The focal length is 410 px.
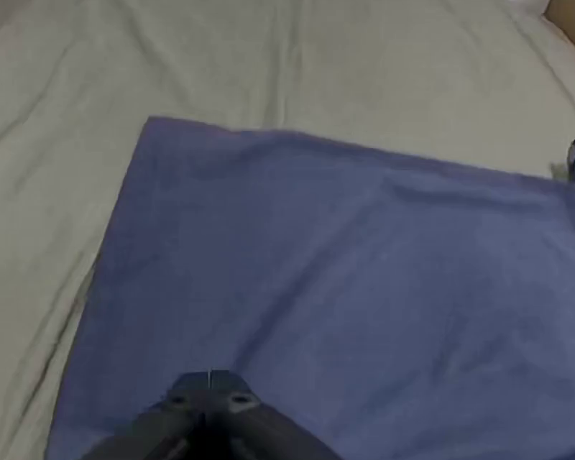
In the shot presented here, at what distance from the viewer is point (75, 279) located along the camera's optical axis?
226 mm

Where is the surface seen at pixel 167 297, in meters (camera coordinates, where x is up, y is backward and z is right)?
(-0.041, -0.233, -0.070)

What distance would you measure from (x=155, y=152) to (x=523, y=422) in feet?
1.088

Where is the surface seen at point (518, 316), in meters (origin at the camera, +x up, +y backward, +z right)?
(-0.068, -0.289, 0.183)

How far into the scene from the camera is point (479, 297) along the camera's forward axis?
0.292 m

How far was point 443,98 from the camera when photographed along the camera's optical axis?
1.503ft

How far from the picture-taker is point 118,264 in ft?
0.782

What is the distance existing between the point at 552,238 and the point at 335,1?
46.3 centimetres

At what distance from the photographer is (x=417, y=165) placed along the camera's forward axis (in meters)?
0.360

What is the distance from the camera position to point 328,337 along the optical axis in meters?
0.241

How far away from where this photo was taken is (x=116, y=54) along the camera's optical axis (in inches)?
14.82

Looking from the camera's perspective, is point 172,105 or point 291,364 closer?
point 291,364

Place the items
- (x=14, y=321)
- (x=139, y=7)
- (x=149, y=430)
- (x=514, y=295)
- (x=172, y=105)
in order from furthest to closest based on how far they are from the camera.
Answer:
(x=139, y=7) → (x=172, y=105) → (x=514, y=295) → (x=14, y=321) → (x=149, y=430)

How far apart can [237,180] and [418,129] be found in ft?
0.691

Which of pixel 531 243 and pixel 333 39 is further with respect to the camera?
pixel 333 39

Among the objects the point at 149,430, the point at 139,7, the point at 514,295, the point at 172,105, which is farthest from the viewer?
the point at 139,7

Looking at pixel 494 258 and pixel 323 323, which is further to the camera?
pixel 494 258

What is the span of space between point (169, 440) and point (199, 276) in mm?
173

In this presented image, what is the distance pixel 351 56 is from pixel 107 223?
0.357 m

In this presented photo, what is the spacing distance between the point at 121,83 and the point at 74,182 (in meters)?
0.133

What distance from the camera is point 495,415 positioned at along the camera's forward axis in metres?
0.230

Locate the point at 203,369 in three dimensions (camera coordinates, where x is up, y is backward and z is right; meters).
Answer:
(-0.077, -0.212, -0.044)

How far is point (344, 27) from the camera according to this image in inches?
20.39
